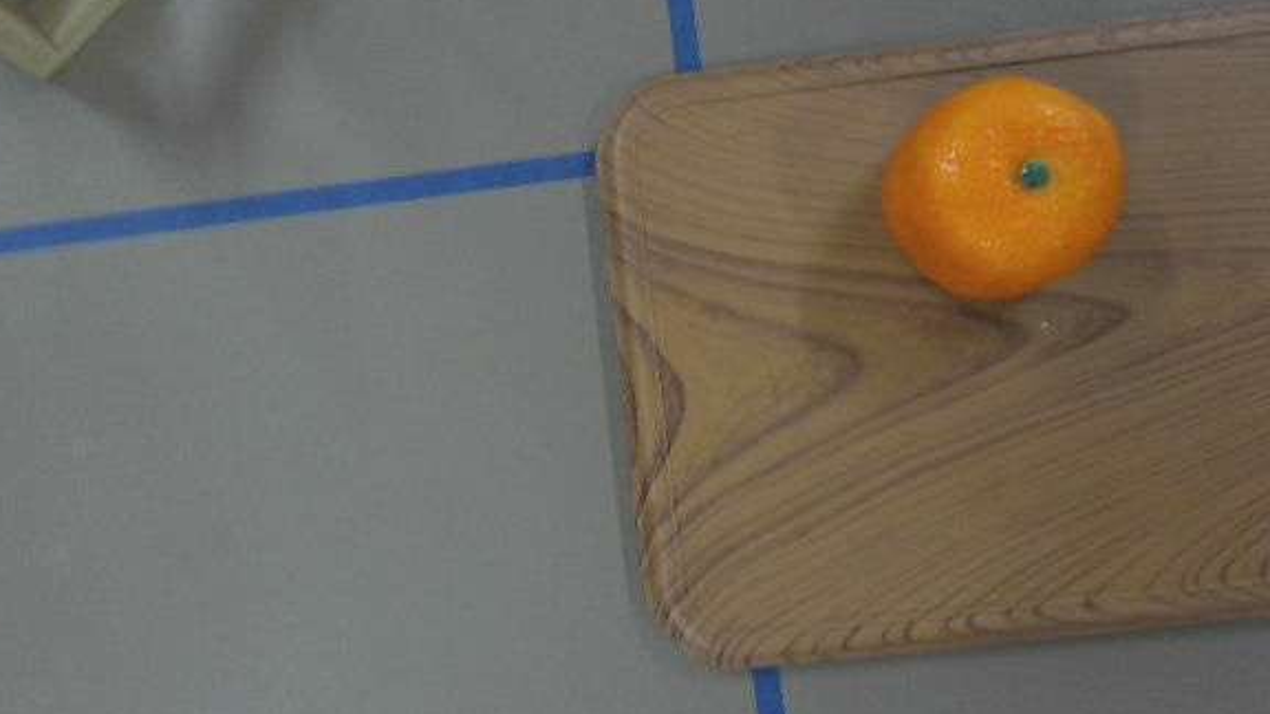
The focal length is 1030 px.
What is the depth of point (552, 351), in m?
0.387
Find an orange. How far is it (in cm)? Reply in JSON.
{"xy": [1002, 188], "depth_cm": 31.8}
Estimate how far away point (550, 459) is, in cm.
38.4
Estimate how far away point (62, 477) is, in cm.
39.6
